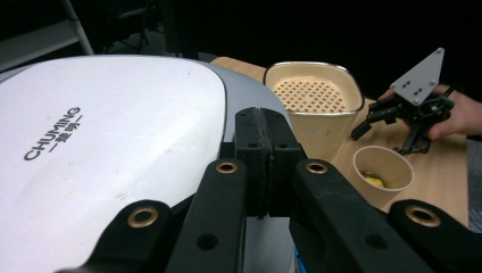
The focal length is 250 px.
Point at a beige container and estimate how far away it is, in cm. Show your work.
Pixel: (315, 88)
Edges: (297, 61), (342, 139)
Apparent span = √((342 - 297)² + (139 - 61)²) = 90 px
True span ≈ 15.1 cm
Distance = focal length · true span / apparent span = 250 · 15.1 / 90 = 41.9 cm
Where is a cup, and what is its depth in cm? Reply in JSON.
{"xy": [380, 176], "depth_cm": 36.1}
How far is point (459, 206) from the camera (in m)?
0.365
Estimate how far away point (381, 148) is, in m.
0.341
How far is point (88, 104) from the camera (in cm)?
13.8
